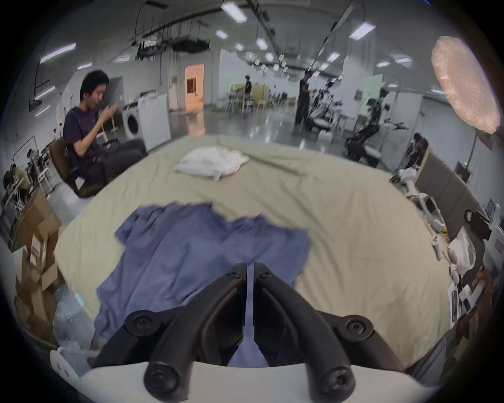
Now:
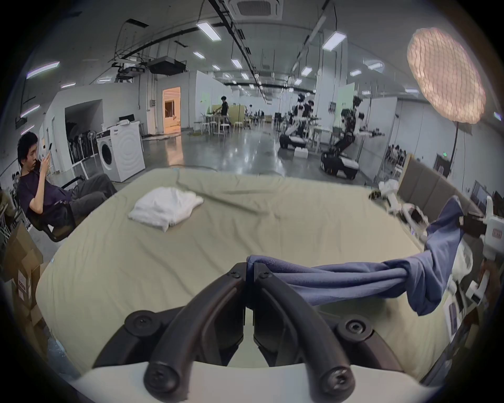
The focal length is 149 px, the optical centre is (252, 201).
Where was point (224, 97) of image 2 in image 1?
[247, 77]
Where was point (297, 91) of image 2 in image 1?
[322, 76]
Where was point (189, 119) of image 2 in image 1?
[213, 96]
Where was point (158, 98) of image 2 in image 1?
[180, 75]
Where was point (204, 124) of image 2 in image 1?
[228, 102]
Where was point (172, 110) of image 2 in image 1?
[193, 88]
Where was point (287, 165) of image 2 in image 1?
[310, 147]
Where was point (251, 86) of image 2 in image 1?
[275, 67]
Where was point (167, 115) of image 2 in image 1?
[189, 92]
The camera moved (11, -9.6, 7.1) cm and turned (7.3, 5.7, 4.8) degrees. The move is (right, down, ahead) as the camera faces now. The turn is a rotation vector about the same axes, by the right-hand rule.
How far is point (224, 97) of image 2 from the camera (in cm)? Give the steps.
Same point in image 1: (247, 77)
Lens distortion: too large to triangulate
Depth by eye ≈ 529.1 cm
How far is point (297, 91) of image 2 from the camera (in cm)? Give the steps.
Same point in image 1: (322, 76)
Lens distortion: too large to triangulate
Depth by eye ≈ 526.8 cm
